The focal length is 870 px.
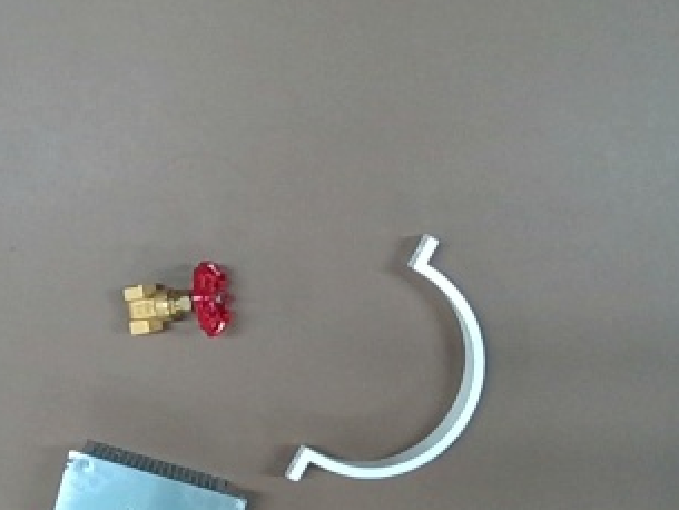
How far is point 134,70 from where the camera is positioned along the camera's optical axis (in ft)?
2.010

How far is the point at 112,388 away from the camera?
0.618m

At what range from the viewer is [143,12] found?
2.008 feet

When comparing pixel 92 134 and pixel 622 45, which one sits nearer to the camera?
pixel 92 134

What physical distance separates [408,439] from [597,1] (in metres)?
0.336

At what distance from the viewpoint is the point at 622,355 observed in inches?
25.95

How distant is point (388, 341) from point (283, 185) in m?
0.136

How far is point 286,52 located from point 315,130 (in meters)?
0.058

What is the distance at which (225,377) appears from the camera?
2.057 ft

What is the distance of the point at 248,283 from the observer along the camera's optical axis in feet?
2.056

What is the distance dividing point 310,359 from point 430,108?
198 millimetres

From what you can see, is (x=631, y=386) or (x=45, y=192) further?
(x=631, y=386)

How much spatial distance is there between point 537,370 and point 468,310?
0.259 feet

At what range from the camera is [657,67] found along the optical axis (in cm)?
65.5

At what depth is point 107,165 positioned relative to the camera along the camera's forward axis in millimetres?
612

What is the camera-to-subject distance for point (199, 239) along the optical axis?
621mm

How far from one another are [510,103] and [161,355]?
307 mm

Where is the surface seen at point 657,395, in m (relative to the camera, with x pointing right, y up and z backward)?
(0.230, -0.104, -0.663)

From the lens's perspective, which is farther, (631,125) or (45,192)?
(631,125)

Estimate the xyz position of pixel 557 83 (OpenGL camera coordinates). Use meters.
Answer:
(0.150, 0.119, -0.647)

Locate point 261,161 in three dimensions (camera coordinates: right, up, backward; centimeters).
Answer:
(-5.7, 6.6, -62.5)
